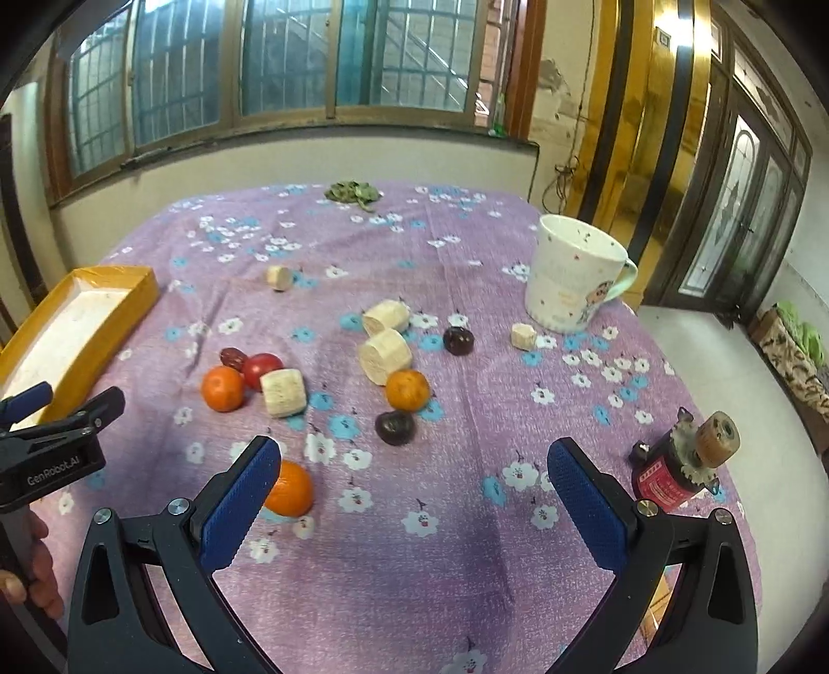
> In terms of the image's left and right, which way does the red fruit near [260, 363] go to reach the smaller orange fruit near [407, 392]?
Right
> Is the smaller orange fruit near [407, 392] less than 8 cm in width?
Yes
